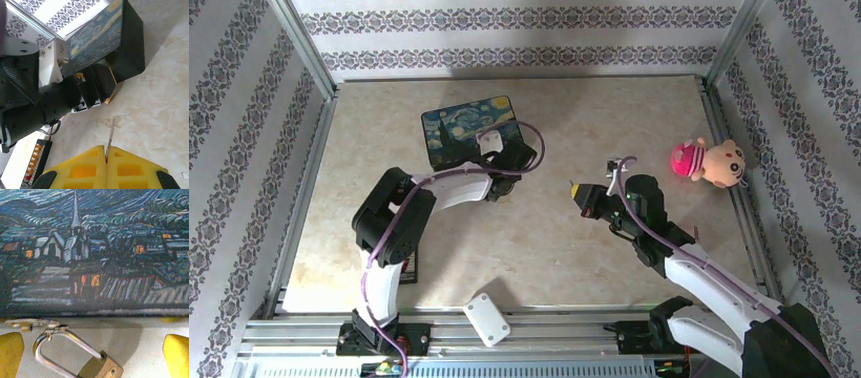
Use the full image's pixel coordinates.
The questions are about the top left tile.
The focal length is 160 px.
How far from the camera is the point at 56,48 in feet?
0.835

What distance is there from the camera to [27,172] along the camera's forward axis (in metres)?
0.442

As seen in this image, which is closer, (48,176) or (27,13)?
(48,176)

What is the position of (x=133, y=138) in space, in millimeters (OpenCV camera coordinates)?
(69, 78, 268)

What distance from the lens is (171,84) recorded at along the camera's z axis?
259 millimetres

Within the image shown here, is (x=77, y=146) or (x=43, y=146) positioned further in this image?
(x=43, y=146)

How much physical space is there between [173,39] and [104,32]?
140 millimetres

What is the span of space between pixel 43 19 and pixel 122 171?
0.861 meters

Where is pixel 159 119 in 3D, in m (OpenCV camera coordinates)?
(0.107, 0.041, 0.248)

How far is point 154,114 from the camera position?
10.19 inches

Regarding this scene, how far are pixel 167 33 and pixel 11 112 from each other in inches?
12.52

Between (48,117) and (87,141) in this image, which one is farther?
(87,141)

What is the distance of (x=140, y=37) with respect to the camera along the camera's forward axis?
348mm

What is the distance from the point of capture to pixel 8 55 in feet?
0.468

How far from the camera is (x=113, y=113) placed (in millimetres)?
330

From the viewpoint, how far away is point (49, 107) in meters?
0.219

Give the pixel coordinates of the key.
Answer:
(111, 133)

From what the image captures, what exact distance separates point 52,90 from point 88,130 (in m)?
0.168
